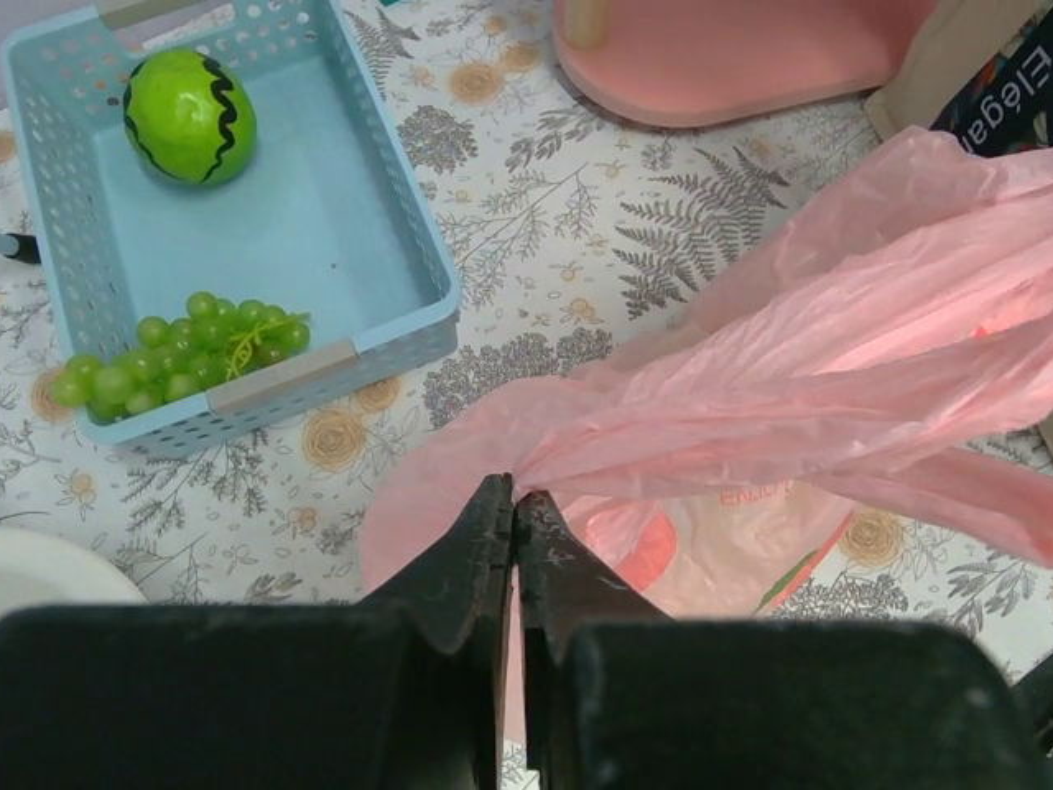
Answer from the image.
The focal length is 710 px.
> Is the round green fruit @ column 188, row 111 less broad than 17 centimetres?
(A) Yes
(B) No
(A)
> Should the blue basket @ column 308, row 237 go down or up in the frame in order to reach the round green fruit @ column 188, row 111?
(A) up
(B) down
(A)
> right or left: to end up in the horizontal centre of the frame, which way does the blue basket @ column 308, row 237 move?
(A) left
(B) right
(B)
